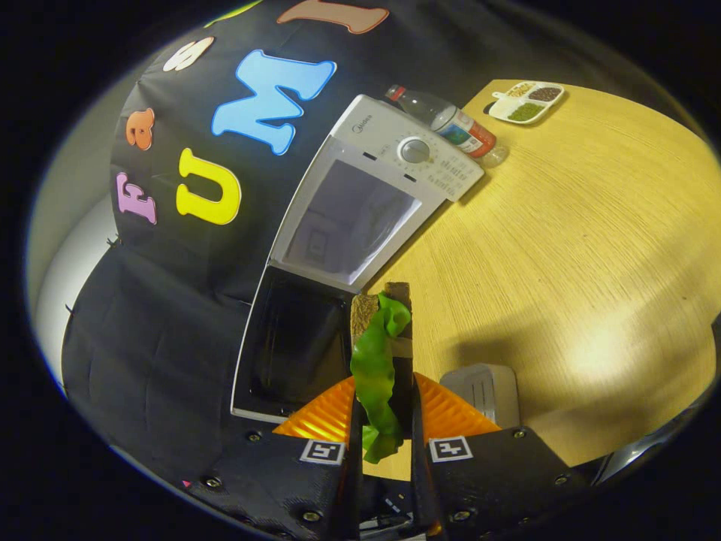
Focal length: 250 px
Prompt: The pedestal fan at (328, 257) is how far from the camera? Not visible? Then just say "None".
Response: None

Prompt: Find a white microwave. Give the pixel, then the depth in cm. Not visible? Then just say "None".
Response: (380, 131), 26.8 centimetres

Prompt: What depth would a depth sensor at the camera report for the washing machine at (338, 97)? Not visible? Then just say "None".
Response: None

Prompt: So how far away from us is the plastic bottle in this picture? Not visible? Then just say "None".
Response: 26.7 centimetres.

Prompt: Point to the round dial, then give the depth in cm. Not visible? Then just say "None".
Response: (414, 150), 28.7 centimetres

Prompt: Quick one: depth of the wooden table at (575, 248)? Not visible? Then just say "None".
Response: 17.0 centimetres.

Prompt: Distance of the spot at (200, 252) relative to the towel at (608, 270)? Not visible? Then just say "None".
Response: None

